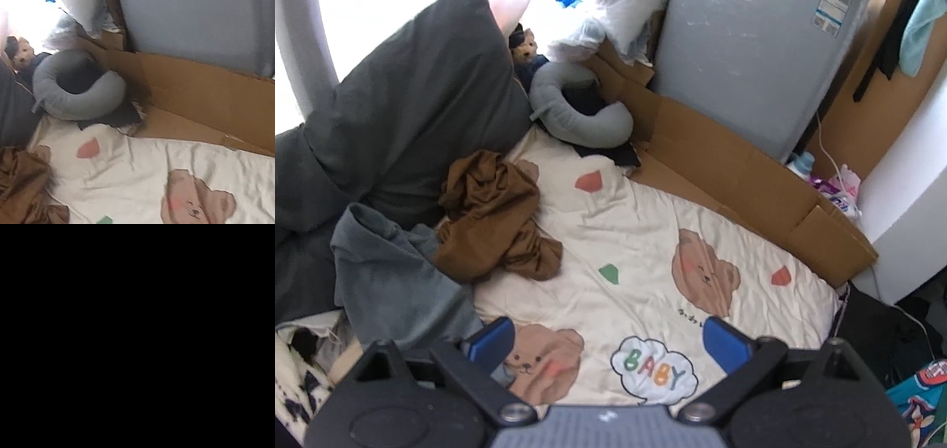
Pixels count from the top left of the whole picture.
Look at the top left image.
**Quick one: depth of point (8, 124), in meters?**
0.909 m

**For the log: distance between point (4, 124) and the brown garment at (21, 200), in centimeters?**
25.6 cm

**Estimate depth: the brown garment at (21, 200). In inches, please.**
30.8 in

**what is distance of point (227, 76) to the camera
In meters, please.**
0.747 m

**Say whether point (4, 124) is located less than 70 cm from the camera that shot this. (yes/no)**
No

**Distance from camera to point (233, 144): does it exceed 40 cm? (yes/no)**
Yes

